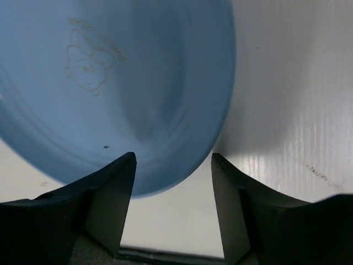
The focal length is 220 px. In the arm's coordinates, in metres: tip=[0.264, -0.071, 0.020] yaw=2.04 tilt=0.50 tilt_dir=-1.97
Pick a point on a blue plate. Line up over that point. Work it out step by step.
Blue plate: at (138, 82)
Spot straight below the gripper: (172, 158)
Error right in the picture: about -0.027 m
Error up in the picture: about 0.048 m
Picture right, in the arm's axes = (cos(yaw), sin(yaw)) = (cos(2.04), sin(2.04)) = (-0.452, 0.892)
Picture up, in the arm's axes = (-sin(yaw), cos(yaw)) = (-0.892, -0.452)
Move = error right * picture right + error up * picture up = -0.027 * (-0.452, 0.892) + 0.048 * (-0.892, -0.452) = (-0.031, -0.046) m
Target = tip + move = (0.264, -0.071) + (-0.031, -0.046) = (0.233, -0.117) m
Distance to move = sqrt((-0.031)^2 + (-0.046)^2) = 0.055 m
Lined up to begin with (within 0.02 m)? 0.055 >= 0.02, so no
